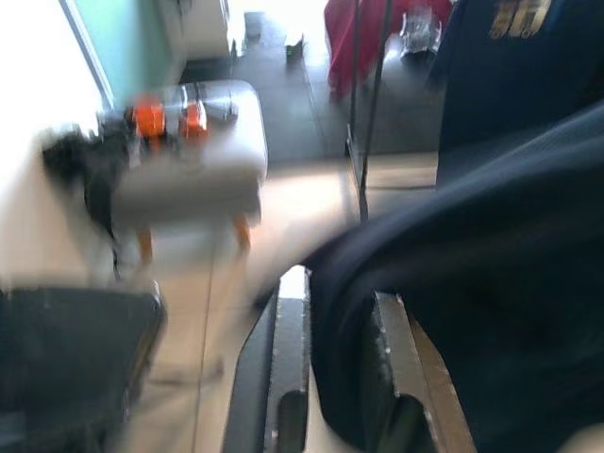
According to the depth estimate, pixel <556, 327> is 102 mm from the camera.
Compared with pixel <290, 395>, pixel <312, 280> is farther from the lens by 33 mm.
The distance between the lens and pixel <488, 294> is 99 mm.
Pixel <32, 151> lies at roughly 966 mm from the camera.
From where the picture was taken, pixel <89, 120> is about 1060 mm away.
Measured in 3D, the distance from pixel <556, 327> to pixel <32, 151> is 1169 mm.
